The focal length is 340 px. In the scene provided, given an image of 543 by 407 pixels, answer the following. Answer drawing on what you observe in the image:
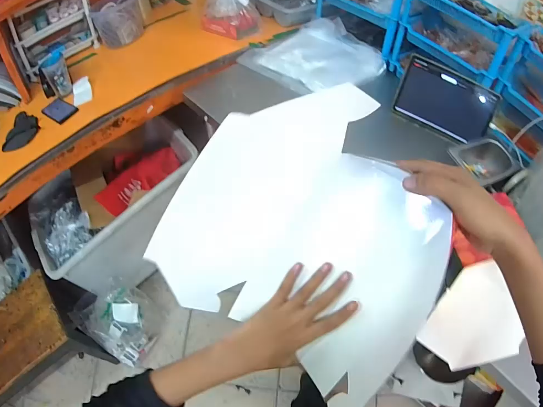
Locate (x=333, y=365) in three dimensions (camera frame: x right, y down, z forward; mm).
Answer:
(63, 168, 322)

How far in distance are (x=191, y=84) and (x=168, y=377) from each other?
84.2 cm

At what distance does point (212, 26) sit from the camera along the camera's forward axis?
102.1 centimetres

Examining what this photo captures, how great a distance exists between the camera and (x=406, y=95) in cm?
78.0

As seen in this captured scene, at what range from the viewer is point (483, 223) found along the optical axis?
0.754ft

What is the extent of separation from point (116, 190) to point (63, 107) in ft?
1.19

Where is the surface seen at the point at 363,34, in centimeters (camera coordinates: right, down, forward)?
(28.1, -54.4, 95.8)

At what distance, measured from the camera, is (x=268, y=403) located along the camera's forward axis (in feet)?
3.71

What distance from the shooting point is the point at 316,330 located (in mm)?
339

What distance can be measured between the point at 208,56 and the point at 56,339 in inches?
39.12

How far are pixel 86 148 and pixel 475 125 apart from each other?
3.369 ft

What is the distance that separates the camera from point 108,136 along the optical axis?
0.87m

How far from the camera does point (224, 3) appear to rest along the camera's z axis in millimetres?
941

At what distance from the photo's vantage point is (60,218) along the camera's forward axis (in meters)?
1.02

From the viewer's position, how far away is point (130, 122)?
0.89 m

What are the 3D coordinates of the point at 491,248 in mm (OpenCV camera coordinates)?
(185, 35, 242)
